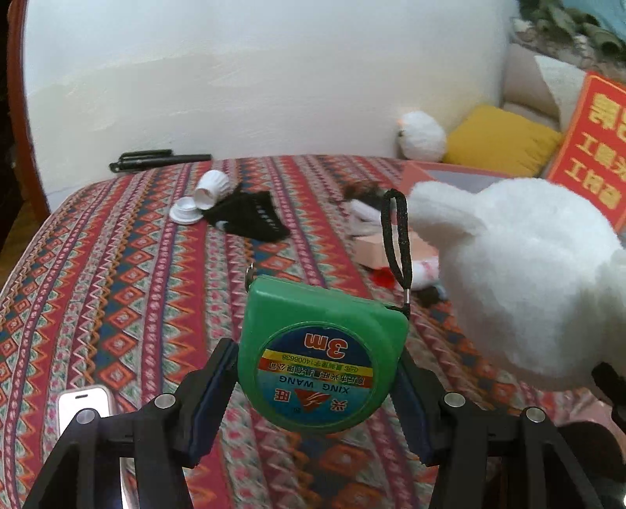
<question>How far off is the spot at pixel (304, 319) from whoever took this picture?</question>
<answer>8.4 centimeters</answer>
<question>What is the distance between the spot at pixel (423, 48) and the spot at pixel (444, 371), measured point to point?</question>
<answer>94.1 centimeters</answer>
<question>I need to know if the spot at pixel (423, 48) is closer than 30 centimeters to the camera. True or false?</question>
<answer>false</answer>
